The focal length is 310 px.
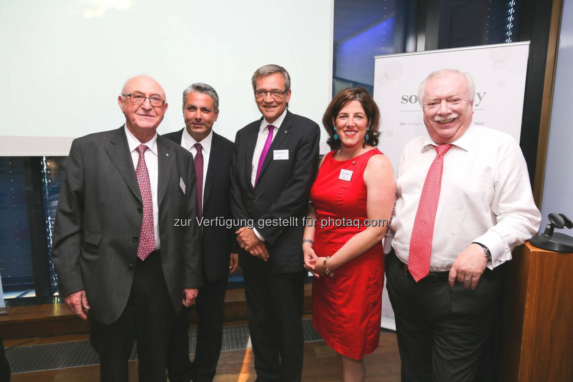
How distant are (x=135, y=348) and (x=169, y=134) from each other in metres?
1.81

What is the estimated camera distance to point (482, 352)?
1.39m

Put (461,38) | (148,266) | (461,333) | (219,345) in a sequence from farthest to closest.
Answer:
(461,38)
(219,345)
(148,266)
(461,333)

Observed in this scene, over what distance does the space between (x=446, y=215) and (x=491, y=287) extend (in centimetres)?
33

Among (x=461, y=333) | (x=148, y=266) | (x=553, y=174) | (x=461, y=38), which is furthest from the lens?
(x=461, y=38)

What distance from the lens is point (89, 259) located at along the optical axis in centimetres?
136

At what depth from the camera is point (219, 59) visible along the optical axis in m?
2.48

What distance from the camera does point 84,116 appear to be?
2.37 m

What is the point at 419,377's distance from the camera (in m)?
1.45

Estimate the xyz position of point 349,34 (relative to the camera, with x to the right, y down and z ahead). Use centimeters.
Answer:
(64, -161, 313)

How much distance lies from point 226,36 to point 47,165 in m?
1.99

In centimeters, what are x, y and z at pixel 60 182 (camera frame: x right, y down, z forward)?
(-209, -8, 283)

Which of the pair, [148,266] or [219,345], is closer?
[148,266]

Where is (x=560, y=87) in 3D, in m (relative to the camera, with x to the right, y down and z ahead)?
(2.23, -0.84, 2.48)

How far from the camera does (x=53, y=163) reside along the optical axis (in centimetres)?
278

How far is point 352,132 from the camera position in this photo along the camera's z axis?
5.04 feet

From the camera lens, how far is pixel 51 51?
7.33ft

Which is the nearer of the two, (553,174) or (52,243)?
(52,243)

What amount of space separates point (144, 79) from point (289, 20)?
5.16 ft

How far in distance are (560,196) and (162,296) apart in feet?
9.86

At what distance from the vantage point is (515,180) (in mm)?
1177

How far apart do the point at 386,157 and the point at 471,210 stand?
455 millimetres

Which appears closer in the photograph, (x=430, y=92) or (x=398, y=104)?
(x=430, y=92)
